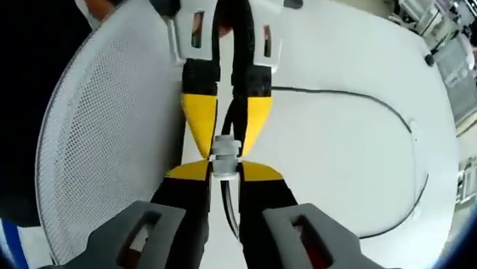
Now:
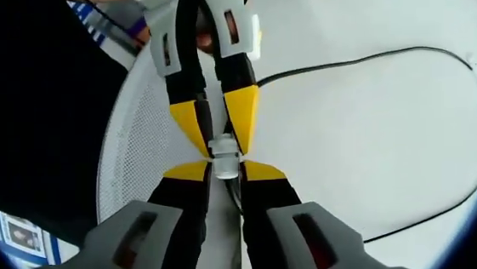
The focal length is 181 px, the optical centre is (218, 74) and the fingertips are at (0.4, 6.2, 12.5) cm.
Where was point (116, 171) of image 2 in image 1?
[60, 146]
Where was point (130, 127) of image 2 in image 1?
[80, 97]
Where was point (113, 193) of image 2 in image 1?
[54, 172]
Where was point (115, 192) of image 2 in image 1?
[56, 172]
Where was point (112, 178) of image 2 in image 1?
[55, 154]
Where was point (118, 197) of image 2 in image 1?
[60, 177]
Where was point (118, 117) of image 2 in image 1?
[72, 81]
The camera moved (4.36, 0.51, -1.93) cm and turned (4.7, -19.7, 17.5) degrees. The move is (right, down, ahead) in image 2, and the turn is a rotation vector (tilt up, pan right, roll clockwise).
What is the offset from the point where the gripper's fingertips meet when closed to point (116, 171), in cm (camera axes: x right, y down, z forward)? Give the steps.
Same point in image 1: (60, 146)
Lens distortion: too large to triangulate
Depth by eye ~ 18.2 cm
Right of the camera ~ -13.2 cm
Down from the camera ~ 12.7 cm
From the fingertips = (right, down, depth) - fingertips = (-13.2, 12.7, 18.2) - (0.4, 6.2, 12.5) = (-13.6, 6.5, 5.7) cm
Between the fingers? no
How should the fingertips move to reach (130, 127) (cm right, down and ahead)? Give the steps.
Same point in image 1: (80, 97)
Lens distortion: too large to triangulate
Depth by eye ~ 22.7 cm
Right of the camera ~ -12.5 cm
Down from the camera ~ 7.6 cm
From the fingertips = (right, down, depth) - fingertips = (-12.5, 7.6, 22.7) - (0.4, 6.2, 12.5) = (-12.9, 1.4, 10.2) cm
Between the fingers? no
